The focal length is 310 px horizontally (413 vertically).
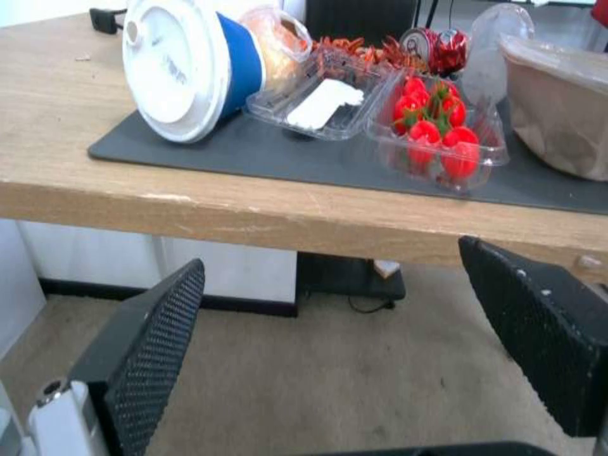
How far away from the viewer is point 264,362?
963mm

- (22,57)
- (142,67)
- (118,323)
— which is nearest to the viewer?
(118,323)

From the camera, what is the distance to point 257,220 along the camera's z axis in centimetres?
18.6

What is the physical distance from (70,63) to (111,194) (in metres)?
0.306

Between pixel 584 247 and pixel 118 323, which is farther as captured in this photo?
pixel 584 247

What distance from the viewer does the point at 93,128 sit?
249 millimetres

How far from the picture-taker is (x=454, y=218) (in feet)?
0.640

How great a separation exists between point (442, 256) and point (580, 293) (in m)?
0.114

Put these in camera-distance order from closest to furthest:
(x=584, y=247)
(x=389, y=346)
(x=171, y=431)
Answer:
(x=584, y=247) → (x=171, y=431) → (x=389, y=346)

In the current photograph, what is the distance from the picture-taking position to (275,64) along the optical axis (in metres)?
0.304

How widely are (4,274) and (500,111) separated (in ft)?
4.068

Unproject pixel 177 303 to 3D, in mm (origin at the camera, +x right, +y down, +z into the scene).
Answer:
(-41, 16, 97)

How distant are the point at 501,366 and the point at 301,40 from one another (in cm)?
109.4

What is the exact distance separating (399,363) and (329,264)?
0.367 m

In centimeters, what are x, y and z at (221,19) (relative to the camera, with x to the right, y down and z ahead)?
(-6.6, -12.8, 23.9)

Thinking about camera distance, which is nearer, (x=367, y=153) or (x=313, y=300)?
(x=367, y=153)

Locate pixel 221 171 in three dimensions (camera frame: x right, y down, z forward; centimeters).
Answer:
(-5.8, -3.3, 21.1)

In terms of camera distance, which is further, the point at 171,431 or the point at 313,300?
the point at 313,300

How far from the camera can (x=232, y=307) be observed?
107.9 centimetres

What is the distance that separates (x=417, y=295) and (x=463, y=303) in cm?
18.7

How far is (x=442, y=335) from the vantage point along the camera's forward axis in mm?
1103

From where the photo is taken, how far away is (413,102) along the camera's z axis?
0.274 m

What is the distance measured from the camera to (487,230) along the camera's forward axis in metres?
0.189
